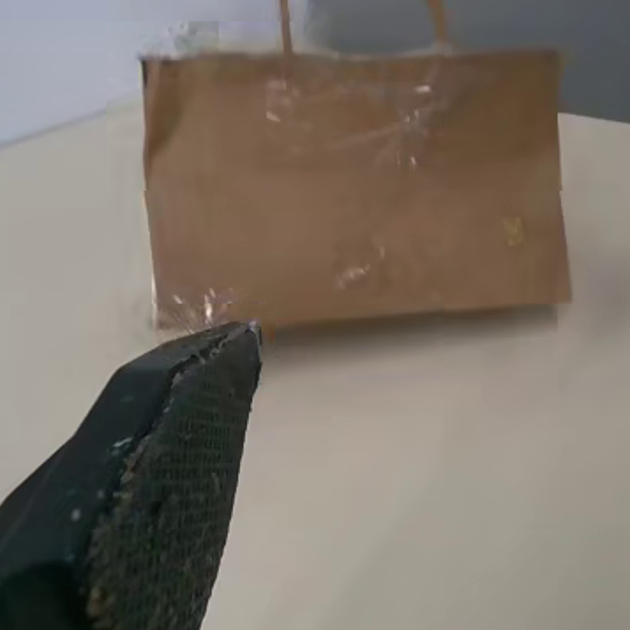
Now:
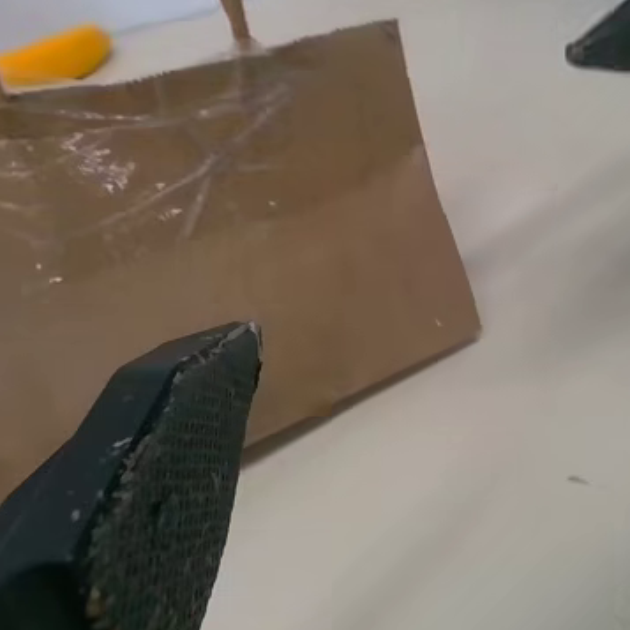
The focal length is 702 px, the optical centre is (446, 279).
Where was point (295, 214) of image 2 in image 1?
hidden
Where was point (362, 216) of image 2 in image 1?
hidden
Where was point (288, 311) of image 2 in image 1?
hidden
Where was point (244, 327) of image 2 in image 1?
on the gripper
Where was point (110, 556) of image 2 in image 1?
on the gripper
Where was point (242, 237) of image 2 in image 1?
hidden
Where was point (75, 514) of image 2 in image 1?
on the gripper
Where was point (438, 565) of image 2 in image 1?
out of view
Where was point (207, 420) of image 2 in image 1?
on the gripper
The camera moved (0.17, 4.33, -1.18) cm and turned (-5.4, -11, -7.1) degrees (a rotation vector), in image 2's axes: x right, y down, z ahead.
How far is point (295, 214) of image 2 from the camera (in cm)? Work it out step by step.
In image 1: hidden, so can't triangulate
Depth by eye ≈ 25.3 cm
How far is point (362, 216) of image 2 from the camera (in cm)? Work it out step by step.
In image 1: hidden, so can't triangulate
Depth by eye ≈ 26.8 cm
